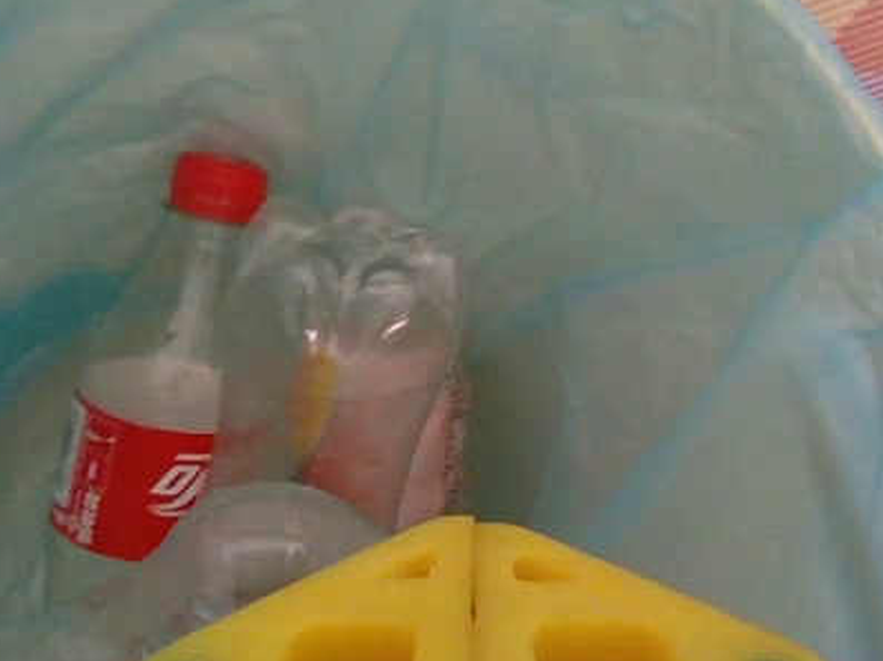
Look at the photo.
If the camera pans steadily, which direction, right or left, makes the red-capped bottle at pixel (147, 390) drop out of view soonest? right
Suppose the picture is rotated 270 degrees counterclockwise. Is the red cap at pixel (216, 185) then in the bottom or top half? top
